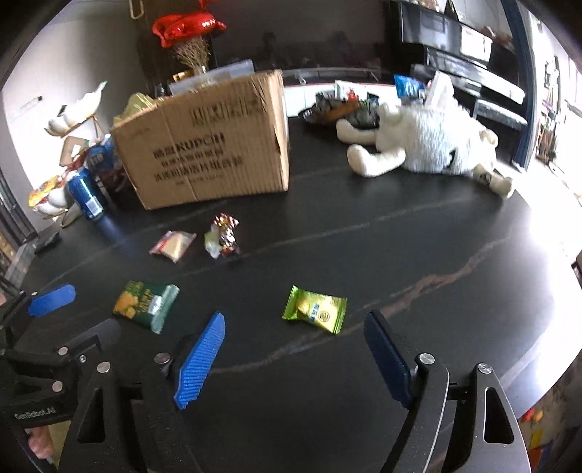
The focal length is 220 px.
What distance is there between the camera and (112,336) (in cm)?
10.1

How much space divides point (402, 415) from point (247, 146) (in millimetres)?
297

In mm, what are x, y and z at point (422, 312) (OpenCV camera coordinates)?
(111, 54, 167)

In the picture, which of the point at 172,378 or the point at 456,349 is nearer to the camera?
the point at 172,378

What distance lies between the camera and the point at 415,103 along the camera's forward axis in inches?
13.93

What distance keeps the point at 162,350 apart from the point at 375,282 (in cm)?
20.7

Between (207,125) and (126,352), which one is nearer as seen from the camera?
(126,352)

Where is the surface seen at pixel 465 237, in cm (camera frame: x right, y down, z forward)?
(20.6, -1.5, 21.3)

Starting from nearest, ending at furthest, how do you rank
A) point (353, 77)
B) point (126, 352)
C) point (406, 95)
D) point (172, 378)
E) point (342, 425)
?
point (172, 378)
point (342, 425)
point (126, 352)
point (406, 95)
point (353, 77)

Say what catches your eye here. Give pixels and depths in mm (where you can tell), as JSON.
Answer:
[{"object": "small lime-green snack packet", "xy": [314, 309], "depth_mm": 172}, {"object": "blue soda can", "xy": [86, 194]}, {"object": "tray", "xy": [345, 105], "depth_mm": 374}, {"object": "clear-wrapped pale cake", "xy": [174, 244]}, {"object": "cardboard box", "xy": [204, 146], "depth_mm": 228}, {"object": "white plush toy", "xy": [429, 142], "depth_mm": 256}]

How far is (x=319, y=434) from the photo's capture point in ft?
0.386

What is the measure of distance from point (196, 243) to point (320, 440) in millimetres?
237

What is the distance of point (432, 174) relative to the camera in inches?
11.81

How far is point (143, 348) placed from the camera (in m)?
0.167

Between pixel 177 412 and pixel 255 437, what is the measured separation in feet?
0.370

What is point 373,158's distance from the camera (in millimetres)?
277

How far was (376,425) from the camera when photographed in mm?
116

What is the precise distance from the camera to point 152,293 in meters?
0.193
